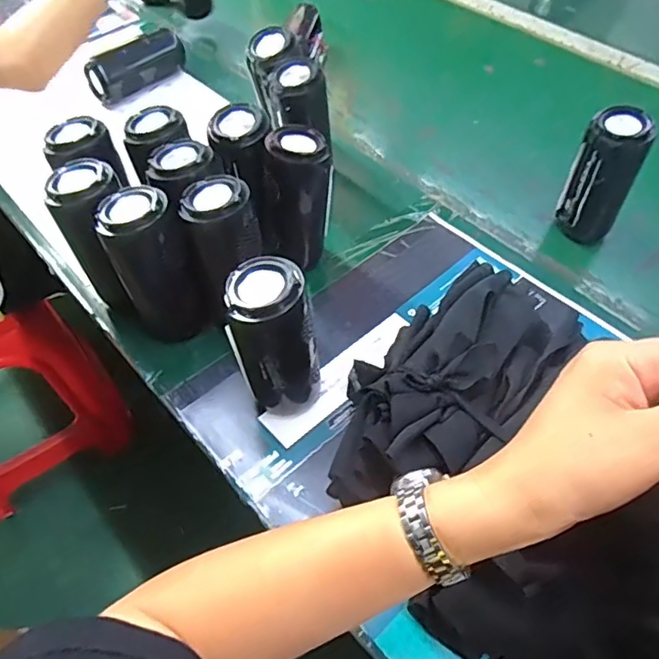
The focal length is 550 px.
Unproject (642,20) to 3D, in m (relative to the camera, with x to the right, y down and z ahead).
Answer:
(0.662, -0.654, 1.163)

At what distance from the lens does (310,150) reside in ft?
1.686

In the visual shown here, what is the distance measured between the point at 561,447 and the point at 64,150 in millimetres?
480

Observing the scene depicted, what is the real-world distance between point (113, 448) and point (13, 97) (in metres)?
0.727

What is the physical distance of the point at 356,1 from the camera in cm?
100.6

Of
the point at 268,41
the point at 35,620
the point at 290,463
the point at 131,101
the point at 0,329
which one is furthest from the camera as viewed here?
the point at 35,620

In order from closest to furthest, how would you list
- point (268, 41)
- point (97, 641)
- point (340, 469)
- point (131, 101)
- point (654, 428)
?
1. point (97, 641)
2. point (654, 428)
3. point (340, 469)
4. point (268, 41)
5. point (131, 101)

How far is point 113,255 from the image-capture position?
463mm

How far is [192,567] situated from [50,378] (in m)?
0.859

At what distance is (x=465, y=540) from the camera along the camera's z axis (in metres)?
0.255

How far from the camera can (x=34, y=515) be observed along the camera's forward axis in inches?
46.65

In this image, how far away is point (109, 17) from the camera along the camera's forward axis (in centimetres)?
88.7

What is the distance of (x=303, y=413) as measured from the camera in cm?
49.3

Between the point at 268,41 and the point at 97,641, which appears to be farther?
the point at 268,41

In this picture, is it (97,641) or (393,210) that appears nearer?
(97,641)

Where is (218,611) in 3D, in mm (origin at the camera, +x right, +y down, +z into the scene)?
(-55, 139, 272)

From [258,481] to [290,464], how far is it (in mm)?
30

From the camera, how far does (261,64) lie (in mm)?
617

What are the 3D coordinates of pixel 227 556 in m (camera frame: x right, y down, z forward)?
(-0.054, 0.119, 0.287)

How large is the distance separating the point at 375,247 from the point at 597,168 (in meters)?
0.241

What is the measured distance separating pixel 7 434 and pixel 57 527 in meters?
0.277

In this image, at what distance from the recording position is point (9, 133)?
69.0 centimetres
